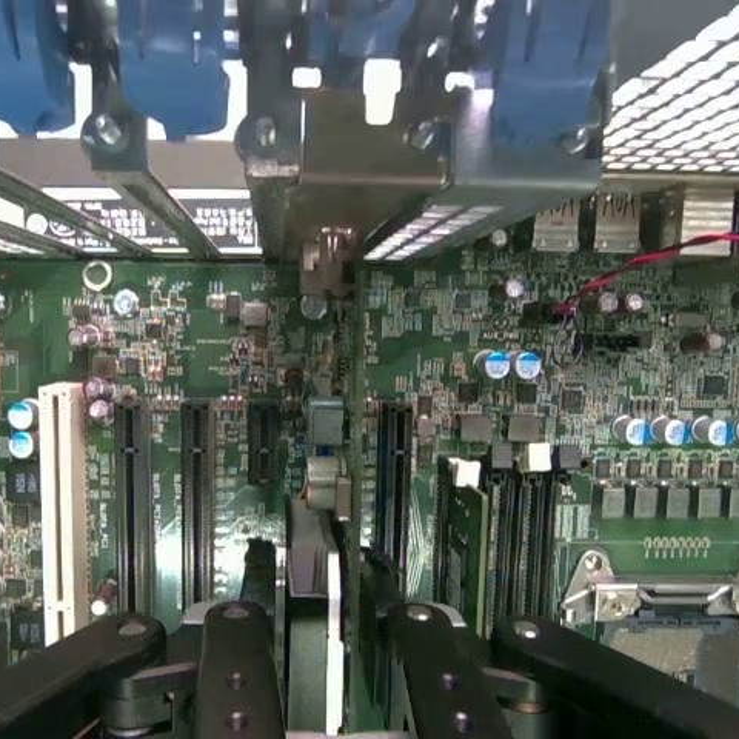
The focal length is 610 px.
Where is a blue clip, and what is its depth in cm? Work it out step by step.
Position in the image: (168, 70)
Edges: (119, 70), (224, 70)
Size in the image = 224 - 119 = 105 px
Physical size ≈ 1.2 cm
Depth = focal length × physical size / size in the image = 610 × 1.2 / 105 = 7.0 cm
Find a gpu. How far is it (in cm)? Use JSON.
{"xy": [313, 591], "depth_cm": 12.3}
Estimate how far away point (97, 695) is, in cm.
8.8
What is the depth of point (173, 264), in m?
0.188
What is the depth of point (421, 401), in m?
0.192
